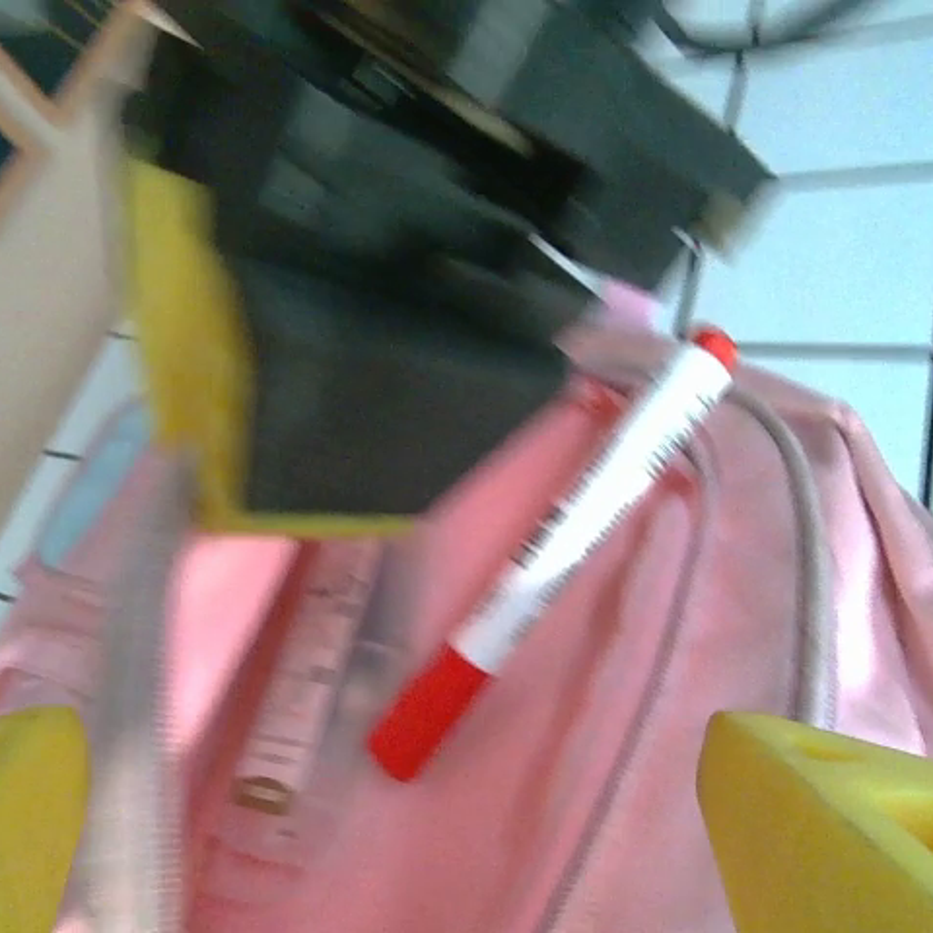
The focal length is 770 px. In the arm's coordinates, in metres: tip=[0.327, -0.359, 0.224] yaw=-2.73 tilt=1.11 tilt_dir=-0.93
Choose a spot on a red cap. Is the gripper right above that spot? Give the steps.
Red cap: at (411, 733)
Going straight down, the gripper lands at: (656, 900)
Error right in the picture ~ -0.043 m
Error up in the picture ~ 0.033 m
Picture right, in the arm's axes = (cos(yaw), sin(yaw)) = (cos(-2.73), sin(-2.73)) = (-0.916, -0.400)
Picture up, in the arm's axes = (-sin(yaw), cos(yaw)) = (0.400, -0.916)
Move = error right * picture right + error up * picture up = -0.043 * (-0.916, -0.400) + 0.033 * (0.400, -0.916) = (0.053, -0.013) m
Goal = tip + move = (0.327, -0.359) + (0.053, -0.013) = (0.380, -0.372) m
Length of the move = sqrt(0.053**2 + (-0.013)**2) = 0.055 m
Lined up (within 0.02 m)? 0.055 >= 0.02, so no
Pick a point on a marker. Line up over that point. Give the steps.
Marker: at (696, 380)
Going straight down, the gripper lands at: (656, 900)
Error right in the picture ~ 0.050 m
Error up in the picture ~ 0.102 m
Picture right, in the arm's axes = (cos(yaw), sin(yaw)) = (cos(-2.73), sin(-2.73)) = (-0.916, -0.400)
Picture up, in the arm's axes = (-sin(yaw), cos(yaw)) = (0.400, -0.916)
Move = error right * picture right + error up * picture up = 0.050 * (-0.916, -0.400) + 0.102 * (0.400, -0.916) = (-0.005, -0.113) m
Goal = tip + move = (0.327, -0.359) + (-0.005, -0.113) = (0.322, -0.472) m
Length of the move = sqrt((-0.005)**2 + (-0.113)**2) = 0.113 m
Lined up before the move (within 0.02 m)? 0.113 >= 0.02, so no
